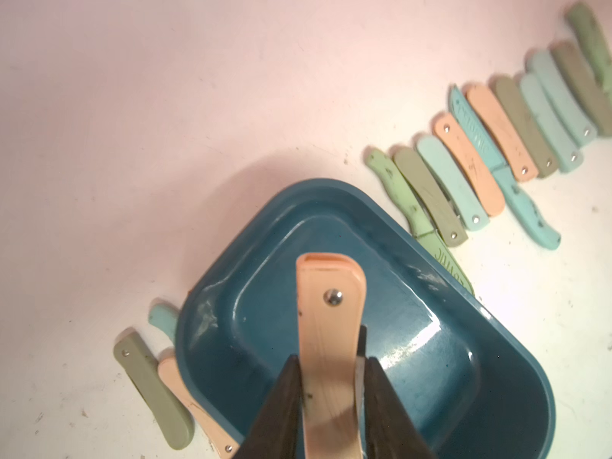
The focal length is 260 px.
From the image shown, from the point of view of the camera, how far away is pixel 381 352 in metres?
0.221

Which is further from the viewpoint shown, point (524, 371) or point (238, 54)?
point (238, 54)

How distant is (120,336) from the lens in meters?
0.237

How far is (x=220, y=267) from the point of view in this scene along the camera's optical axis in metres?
0.182

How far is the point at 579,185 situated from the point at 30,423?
524mm

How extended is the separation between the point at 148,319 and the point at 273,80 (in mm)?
228

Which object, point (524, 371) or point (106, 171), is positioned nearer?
point (524, 371)

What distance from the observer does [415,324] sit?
8.67 inches

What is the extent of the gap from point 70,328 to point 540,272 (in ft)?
1.377

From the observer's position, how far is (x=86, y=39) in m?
0.251

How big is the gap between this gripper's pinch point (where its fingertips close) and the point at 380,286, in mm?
140

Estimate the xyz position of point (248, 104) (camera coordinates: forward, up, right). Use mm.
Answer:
(242, 109, -52)

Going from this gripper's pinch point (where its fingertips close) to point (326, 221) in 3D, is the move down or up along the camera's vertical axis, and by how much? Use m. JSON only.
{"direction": "up", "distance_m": 0.056}

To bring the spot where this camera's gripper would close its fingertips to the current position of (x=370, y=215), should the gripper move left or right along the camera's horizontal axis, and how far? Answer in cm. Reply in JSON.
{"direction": "right", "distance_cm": 3.7}

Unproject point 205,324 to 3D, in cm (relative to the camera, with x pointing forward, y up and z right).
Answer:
(20.1, -6.6, -7.4)

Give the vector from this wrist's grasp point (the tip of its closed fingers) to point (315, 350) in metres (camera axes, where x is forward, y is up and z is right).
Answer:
(-0.014, 0.013, -0.006)

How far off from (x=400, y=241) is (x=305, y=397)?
4.63 inches

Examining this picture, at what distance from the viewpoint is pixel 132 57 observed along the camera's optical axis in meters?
0.249

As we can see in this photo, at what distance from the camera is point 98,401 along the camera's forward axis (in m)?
0.235

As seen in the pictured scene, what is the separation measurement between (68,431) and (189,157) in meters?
0.237

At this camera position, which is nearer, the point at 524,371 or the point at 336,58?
the point at 524,371

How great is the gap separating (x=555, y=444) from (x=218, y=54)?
45.5 cm

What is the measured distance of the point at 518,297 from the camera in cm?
22.0

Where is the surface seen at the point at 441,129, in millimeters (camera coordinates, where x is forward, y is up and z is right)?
(224, 86, 125)

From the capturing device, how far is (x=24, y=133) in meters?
0.248
